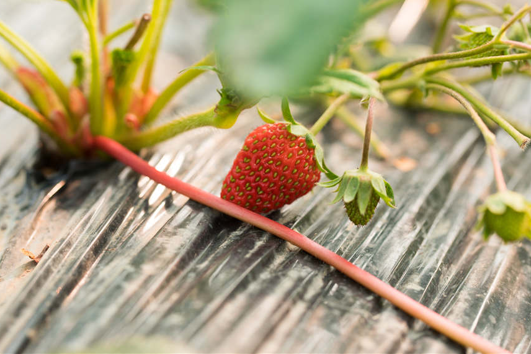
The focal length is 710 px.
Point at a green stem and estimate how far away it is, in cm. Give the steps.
Pixel: (435, 58)
Edge pixels: (376, 77), (494, 43)
Size in pixels = √((494 − 376)² + (77 − 43)²) = 123 px
Actual size ≈ 4.1 cm
Distance = focal length × actual size / size in pixels = 710 × 4.1 / 123 = 23.7 cm
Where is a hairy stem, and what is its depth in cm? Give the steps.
Pixel: (180, 127)
Edge pixels: (123, 142), (239, 111)
Size in pixels = √((239 − 123)² + (142 − 111)²) = 120 px
Actual size ≈ 4.4 cm
Distance = focal length × actual size / size in pixels = 710 × 4.4 / 120 = 26.0 cm
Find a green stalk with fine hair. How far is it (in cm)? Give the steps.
Pixel: (484, 109)
Edge pixels: (427, 77), (528, 143)
Size in pixels = √((528 − 427)² + (143 − 77)²) = 121 px
Actual size ≈ 3.9 cm
Distance = focal length × actual size / size in pixels = 710 × 3.9 / 121 = 22.9 cm
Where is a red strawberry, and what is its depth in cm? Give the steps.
Pixel: (270, 170)
Edge pixels: (228, 200), (306, 144)
Size in pixels = √((306 − 228)² + (200 − 144)²) = 96 px
Actual size ≈ 3.1 cm
Distance = focal length × actual size / size in pixels = 710 × 3.1 / 96 = 22.9 cm
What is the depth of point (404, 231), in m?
0.252
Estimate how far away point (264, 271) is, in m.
0.223
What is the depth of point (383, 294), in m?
0.217
